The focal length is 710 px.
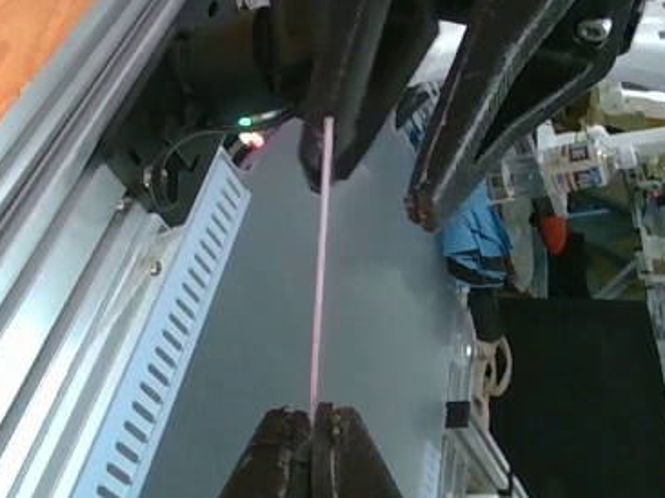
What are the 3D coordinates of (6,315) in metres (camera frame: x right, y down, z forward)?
(-0.144, 0.029, 0.310)

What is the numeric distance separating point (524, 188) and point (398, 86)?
91.4cm

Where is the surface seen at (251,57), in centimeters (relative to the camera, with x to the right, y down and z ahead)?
(-4.5, -10.8, 39.1)

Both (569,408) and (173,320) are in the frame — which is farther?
(569,408)

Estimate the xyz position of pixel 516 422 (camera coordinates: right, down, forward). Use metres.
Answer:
(0.362, 0.340, 1.445)

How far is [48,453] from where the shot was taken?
31.6 centimetres

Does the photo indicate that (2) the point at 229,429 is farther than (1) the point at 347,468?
Yes

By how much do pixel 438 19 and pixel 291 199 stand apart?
36.3 centimetres

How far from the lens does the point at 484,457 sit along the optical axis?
0.783 m

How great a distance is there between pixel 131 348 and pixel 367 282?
299mm

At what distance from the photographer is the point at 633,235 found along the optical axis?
11.569 ft

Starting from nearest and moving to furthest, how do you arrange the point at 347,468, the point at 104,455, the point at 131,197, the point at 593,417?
the point at 347,468, the point at 104,455, the point at 131,197, the point at 593,417

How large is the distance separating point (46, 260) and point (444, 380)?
52.1 centimetres

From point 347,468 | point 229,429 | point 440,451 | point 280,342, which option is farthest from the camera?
point 440,451

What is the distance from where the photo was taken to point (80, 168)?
1.167 feet

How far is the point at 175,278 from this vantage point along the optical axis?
40.6 cm

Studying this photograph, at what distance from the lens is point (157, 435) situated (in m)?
0.376

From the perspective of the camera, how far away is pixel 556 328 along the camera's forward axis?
1499 millimetres

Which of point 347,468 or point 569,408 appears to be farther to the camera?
point 569,408

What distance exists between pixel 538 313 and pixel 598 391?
0.192 metres

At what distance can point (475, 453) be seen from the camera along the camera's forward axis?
0.774 m

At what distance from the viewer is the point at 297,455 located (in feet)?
0.270

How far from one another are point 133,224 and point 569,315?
1.278 meters
